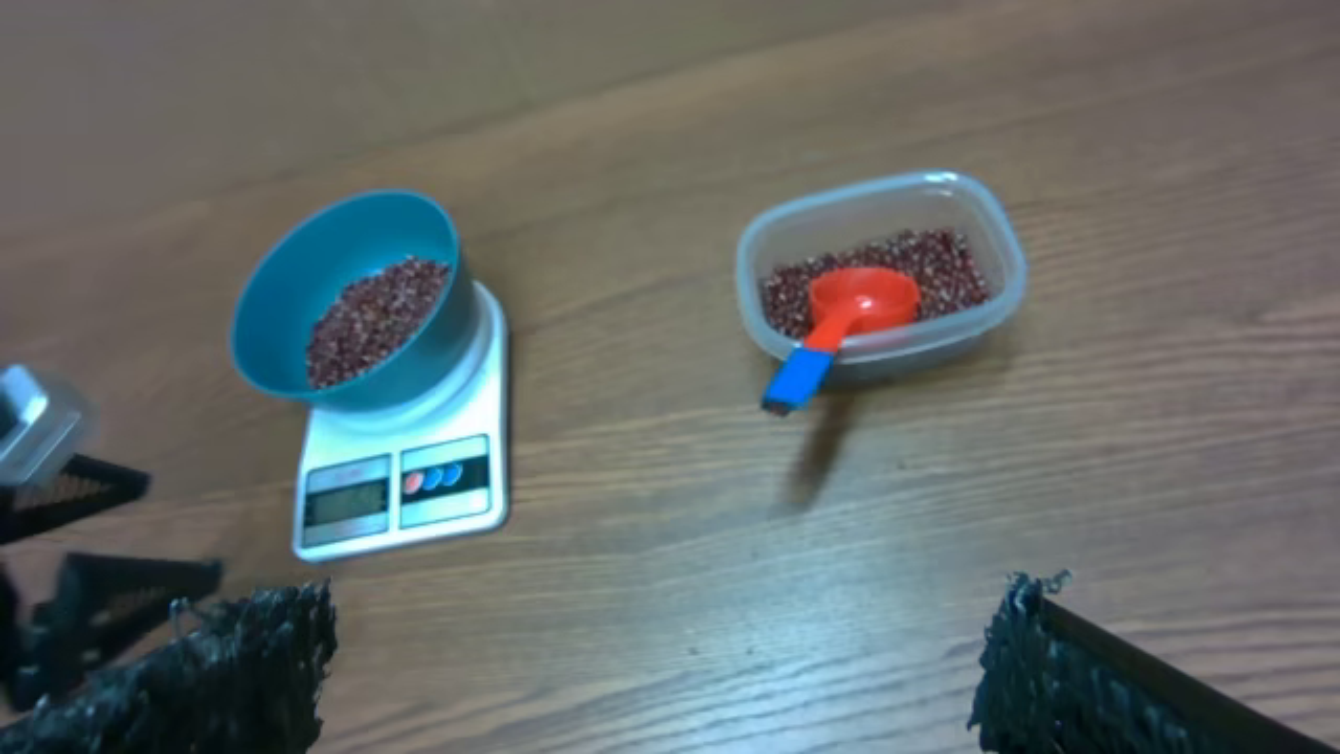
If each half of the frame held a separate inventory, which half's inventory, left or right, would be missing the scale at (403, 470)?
Right.
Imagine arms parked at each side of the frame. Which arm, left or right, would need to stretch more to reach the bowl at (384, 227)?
Right.
